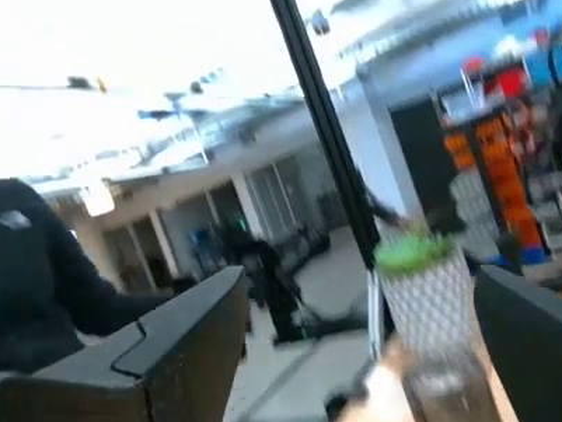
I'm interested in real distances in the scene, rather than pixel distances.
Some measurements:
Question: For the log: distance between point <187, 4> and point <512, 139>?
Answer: 9.3 feet

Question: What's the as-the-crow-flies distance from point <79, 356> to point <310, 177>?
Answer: 17.1 feet

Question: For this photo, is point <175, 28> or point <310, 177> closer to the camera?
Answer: Point <175, 28>

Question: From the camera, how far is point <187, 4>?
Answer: 12.5 feet

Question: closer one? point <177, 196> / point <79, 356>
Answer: Point <79, 356>

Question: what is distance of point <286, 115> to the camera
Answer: 17.2 feet

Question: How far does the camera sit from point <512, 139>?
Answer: 7.4 feet

